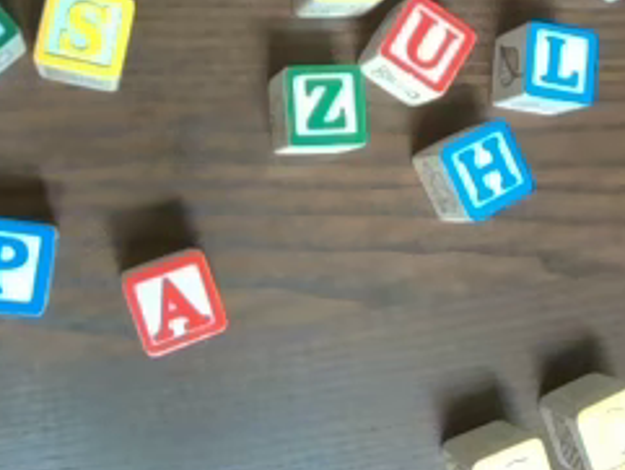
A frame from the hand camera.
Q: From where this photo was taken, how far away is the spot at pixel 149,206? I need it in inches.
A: ~12.6 in
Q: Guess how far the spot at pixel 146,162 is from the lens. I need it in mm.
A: ~320 mm
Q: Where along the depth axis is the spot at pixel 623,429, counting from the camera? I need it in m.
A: ~0.336 m
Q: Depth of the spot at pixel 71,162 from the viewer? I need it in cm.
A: ~31.4 cm
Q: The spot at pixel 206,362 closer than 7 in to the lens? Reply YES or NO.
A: NO
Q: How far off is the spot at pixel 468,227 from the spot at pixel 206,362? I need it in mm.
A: ~120 mm
